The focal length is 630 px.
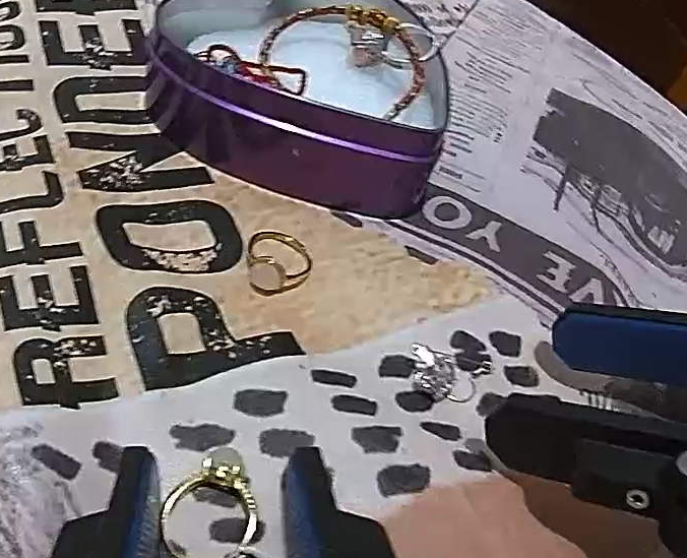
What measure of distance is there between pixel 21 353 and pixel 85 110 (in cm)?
10.1

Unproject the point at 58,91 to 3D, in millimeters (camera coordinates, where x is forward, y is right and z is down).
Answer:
(188, -93, -65)

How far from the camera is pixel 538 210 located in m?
0.212

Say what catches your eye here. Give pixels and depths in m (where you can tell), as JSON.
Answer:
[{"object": "stone", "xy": [209, 521], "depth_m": 0.112}, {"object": "plain gold ring", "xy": [280, 264]}, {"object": "purple heart-shaped tin", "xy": [306, 156], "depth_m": 0.179}]

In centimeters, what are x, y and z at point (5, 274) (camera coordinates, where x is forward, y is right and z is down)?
(13.0, -7.8, -0.2)

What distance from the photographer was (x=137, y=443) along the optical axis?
4.60 inches

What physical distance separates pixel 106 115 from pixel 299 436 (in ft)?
0.408

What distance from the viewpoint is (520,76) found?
278mm

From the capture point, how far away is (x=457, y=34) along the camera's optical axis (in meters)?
0.291

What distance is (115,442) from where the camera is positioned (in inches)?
4.50

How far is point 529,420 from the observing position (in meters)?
0.125

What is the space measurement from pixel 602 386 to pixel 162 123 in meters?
0.156

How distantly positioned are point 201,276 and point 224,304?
0.010 meters

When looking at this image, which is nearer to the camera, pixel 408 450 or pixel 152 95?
pixel 408 450

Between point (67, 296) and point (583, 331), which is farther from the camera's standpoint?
point (583, 331)

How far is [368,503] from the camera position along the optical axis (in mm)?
123

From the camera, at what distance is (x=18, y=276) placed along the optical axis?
131 millimetres

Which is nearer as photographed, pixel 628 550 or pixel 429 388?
pixel 628 550
